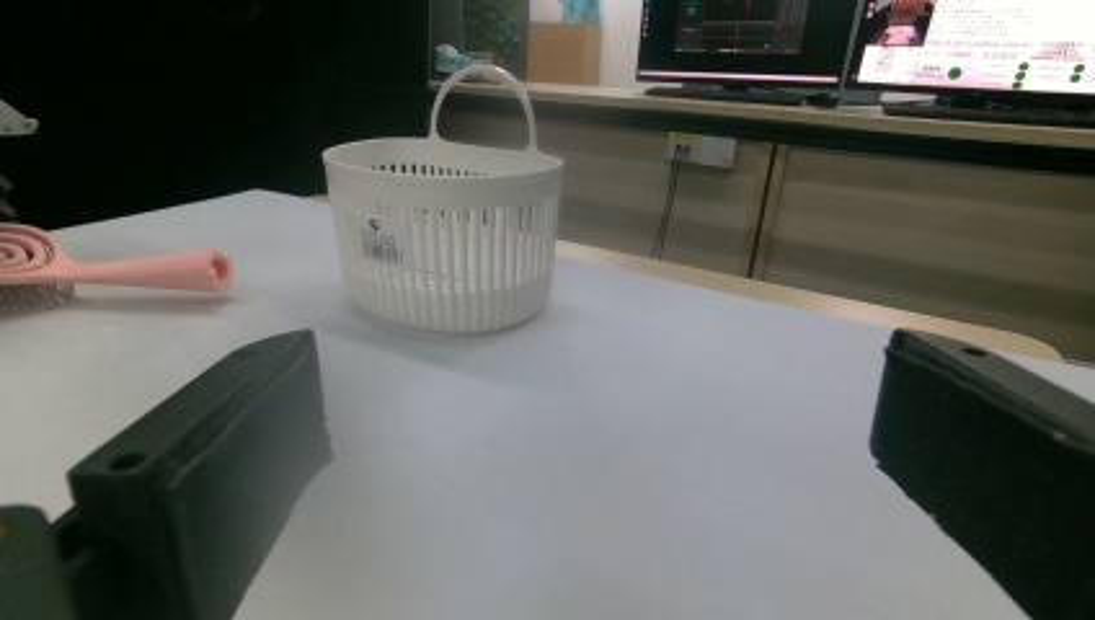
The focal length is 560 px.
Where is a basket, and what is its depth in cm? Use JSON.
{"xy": [442, 205], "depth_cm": 31.2}
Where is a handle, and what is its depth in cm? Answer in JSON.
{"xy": [468, 71], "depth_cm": 38.7}
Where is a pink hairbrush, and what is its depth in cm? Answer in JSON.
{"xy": [34, 264], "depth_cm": 36.7}
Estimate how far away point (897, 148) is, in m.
1.250
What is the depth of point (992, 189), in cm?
121.3
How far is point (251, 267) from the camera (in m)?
0.450
